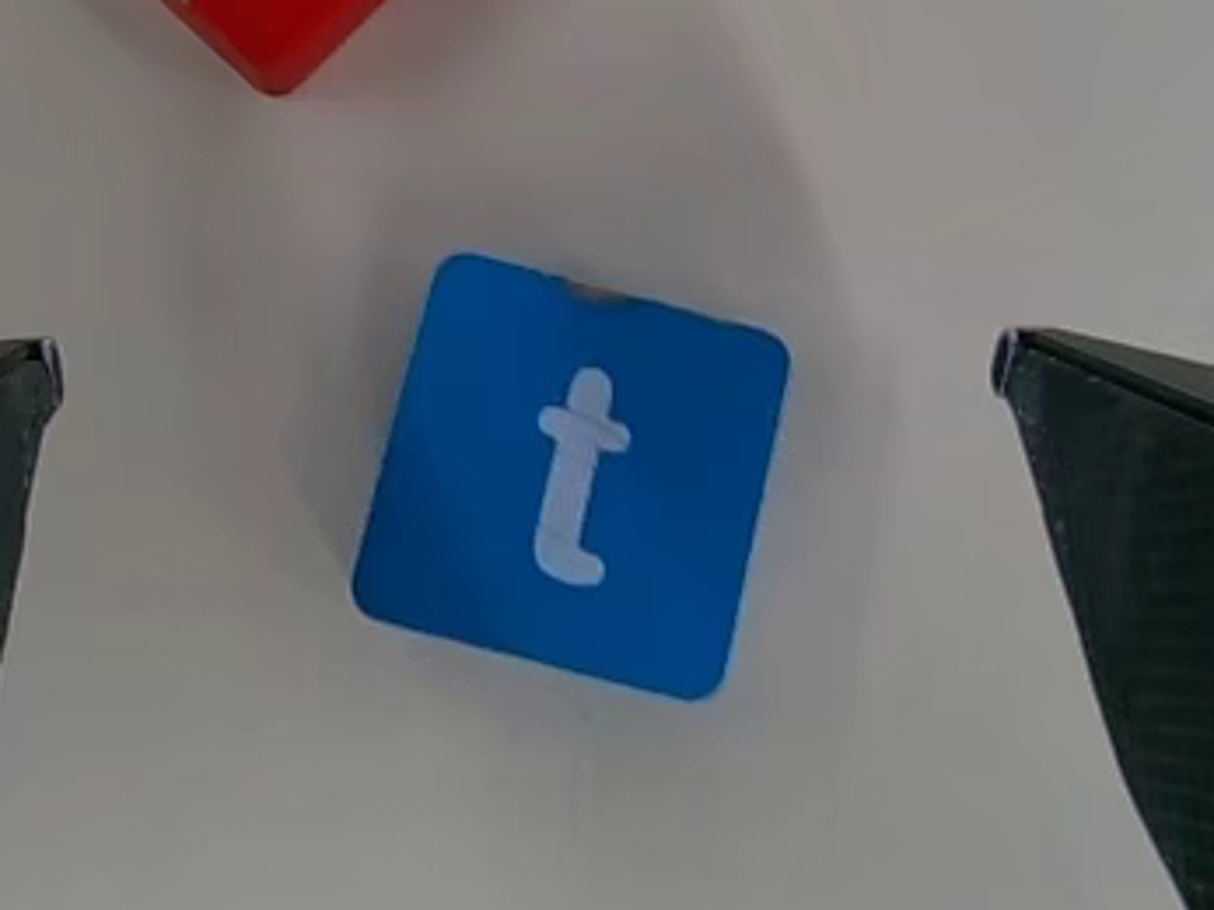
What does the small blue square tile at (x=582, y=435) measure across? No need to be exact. It's about 0.03 meters across.
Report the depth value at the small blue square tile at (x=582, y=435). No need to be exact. 0.12 meters from the camera.
